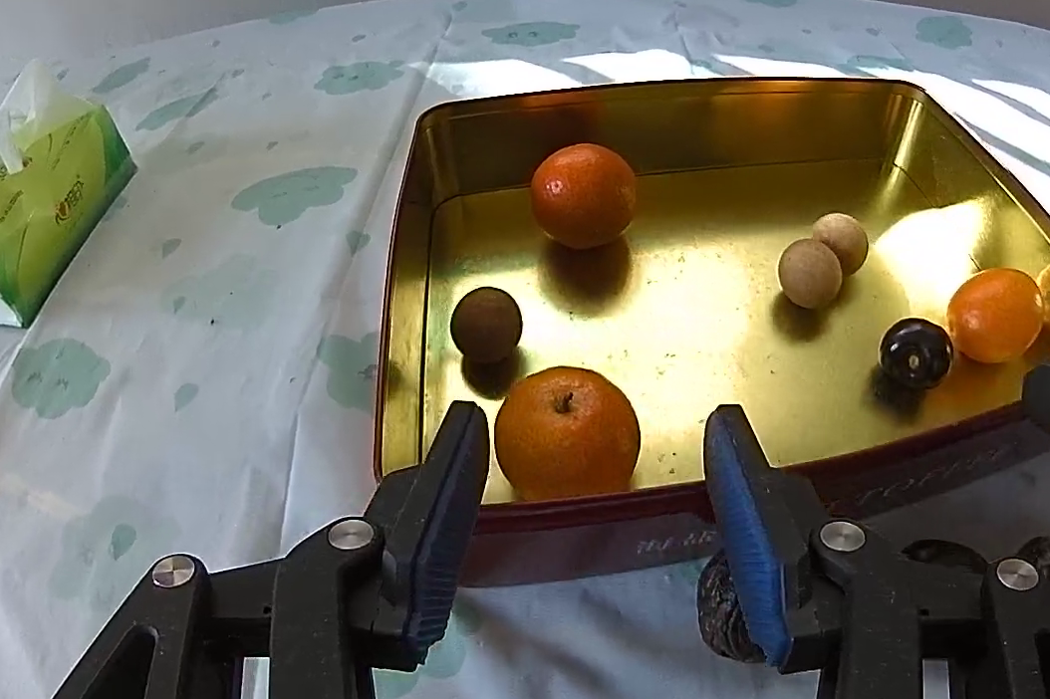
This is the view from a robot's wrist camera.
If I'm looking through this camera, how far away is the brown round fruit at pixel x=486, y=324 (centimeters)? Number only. 19.6
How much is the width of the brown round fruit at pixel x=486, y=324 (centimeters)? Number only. 2.4
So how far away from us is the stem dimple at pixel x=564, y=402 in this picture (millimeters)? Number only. 158
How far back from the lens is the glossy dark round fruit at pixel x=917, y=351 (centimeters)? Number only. 18.4
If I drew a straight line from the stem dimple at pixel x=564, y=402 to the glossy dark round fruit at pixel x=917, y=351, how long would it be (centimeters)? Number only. 11.9
